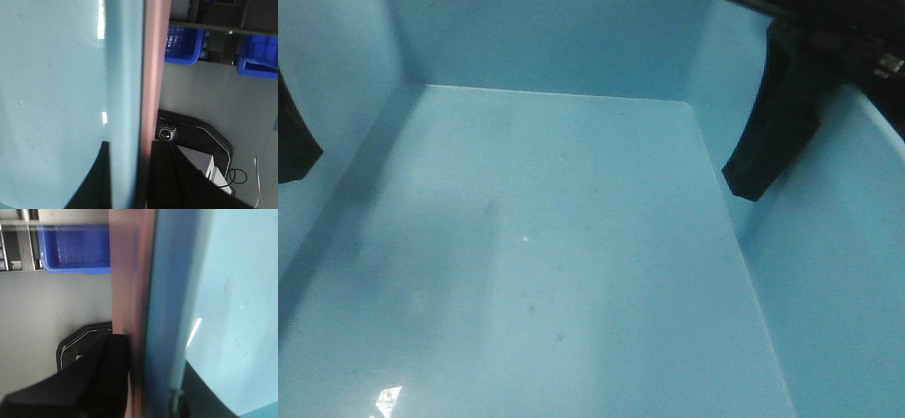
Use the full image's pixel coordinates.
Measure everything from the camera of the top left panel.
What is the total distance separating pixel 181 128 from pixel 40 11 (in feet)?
2.83

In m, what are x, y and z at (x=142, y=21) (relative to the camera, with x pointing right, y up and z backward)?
(0.002, 0.033, -0.094)

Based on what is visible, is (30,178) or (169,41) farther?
(169,41)

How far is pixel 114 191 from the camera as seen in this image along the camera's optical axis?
0.349 feet

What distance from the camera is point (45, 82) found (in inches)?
6.28

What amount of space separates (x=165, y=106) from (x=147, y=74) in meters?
0.94

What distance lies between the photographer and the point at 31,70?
0.16 meters

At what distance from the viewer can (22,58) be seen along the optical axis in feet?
0.53

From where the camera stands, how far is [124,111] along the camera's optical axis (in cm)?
10.1

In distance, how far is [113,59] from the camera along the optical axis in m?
0.10

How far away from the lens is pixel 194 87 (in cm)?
91.6

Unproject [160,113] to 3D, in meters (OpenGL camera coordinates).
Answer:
(0.103, -0.076, -1.009)

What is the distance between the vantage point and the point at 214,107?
87.3cm

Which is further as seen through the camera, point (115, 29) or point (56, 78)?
point (56, 78)

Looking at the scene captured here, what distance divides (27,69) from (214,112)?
81.9 centimetres

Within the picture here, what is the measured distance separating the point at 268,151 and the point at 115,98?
3.097 ft
